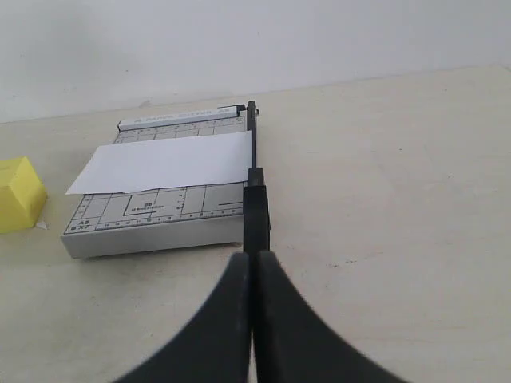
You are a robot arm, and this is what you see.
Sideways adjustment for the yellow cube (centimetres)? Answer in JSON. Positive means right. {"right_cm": -25.7}
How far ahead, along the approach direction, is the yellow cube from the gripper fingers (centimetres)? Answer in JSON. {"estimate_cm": 31.4}
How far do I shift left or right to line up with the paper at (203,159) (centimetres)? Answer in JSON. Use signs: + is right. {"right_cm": -5.4}
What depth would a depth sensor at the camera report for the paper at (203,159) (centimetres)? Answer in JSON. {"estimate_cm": 44.9}
